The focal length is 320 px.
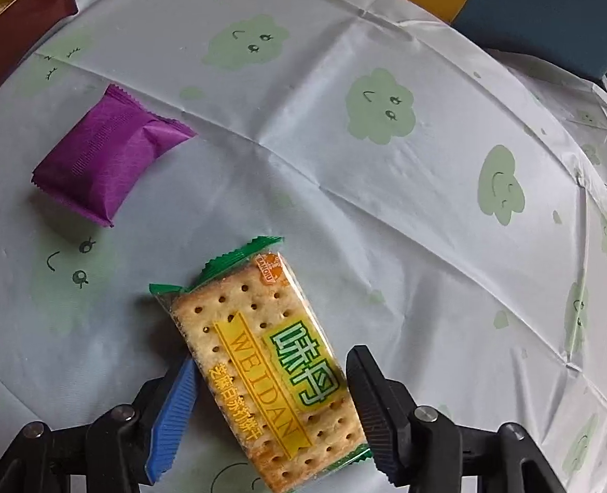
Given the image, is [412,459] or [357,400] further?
[357,400]

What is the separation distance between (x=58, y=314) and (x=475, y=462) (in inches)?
6.45

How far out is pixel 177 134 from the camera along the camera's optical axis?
12.8cm

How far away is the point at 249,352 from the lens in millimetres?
109

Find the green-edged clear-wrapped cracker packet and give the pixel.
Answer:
(267, 371)

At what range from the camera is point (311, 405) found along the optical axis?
0.107 m

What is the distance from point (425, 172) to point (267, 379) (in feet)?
0.455

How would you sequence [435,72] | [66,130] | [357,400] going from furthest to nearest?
[435,72] > [66,130] > [357,400]

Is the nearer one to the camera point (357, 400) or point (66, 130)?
point (357, 400)

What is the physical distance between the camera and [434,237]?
0.161 metres

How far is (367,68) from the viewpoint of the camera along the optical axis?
184 mm

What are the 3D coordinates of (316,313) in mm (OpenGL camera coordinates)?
(6, -29, -136)

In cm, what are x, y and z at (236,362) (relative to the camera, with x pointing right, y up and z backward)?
(-2.4, -4.2, -10.7)

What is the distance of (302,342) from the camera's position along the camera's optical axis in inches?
4.48

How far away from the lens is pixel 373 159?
16.5 centimetres

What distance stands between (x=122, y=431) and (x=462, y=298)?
163 mm

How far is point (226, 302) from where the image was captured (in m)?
0.113

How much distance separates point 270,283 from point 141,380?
0.223 ft
